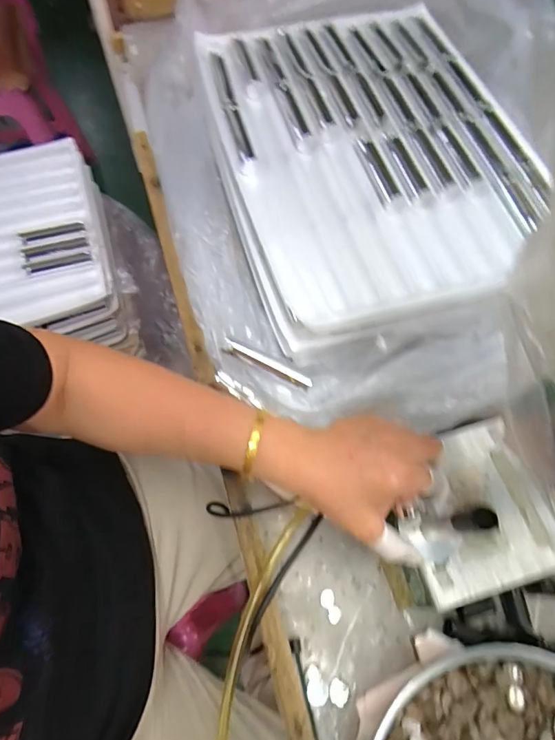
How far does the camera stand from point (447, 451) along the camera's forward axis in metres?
0.384

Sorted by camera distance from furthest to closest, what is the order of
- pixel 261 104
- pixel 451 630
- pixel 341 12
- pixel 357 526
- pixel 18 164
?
pixel 18 164 > pixel 341 12 > pixel 261 104 > pixel 451 630 > pixel 357 526

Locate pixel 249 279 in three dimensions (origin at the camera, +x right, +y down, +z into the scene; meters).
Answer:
(-0.030, -0.097, 0.460)

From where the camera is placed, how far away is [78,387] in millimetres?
322

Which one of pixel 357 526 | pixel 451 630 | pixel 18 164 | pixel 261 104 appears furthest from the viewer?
pixel 18 164

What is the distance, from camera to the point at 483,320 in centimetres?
39.4

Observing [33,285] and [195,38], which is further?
[33,285]

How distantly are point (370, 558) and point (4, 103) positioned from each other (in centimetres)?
125.4

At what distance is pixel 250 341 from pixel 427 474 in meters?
0.209

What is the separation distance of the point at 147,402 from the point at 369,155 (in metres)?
0.343

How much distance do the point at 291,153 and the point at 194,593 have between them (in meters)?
0.487

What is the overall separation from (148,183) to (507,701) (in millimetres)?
596

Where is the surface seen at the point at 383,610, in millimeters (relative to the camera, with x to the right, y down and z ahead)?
(90, 205, 374)

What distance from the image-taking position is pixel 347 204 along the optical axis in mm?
427

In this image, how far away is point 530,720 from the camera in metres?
0.318

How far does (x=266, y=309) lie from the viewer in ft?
1.493

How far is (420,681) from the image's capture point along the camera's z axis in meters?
0.321

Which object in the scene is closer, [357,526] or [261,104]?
[357,526]

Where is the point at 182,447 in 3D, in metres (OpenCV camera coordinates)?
(-0.074, 0.060, 0.335)

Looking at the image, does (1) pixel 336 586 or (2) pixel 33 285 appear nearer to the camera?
(1) pixel 336 586

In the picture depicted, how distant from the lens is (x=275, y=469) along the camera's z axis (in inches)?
12.57

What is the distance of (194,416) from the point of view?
327 millimetres

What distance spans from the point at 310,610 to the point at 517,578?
0.166 meters
